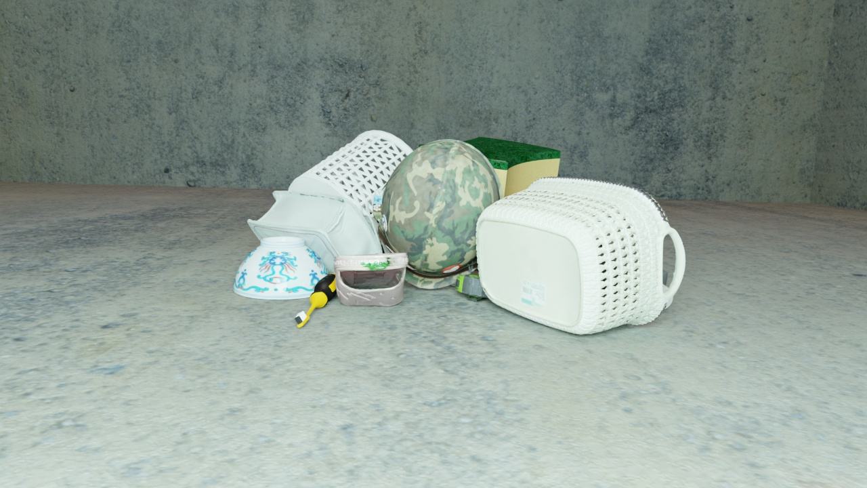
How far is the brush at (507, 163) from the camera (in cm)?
122.1
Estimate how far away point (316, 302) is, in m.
0.811
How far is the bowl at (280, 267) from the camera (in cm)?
93.0
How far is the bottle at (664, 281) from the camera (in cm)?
94.2
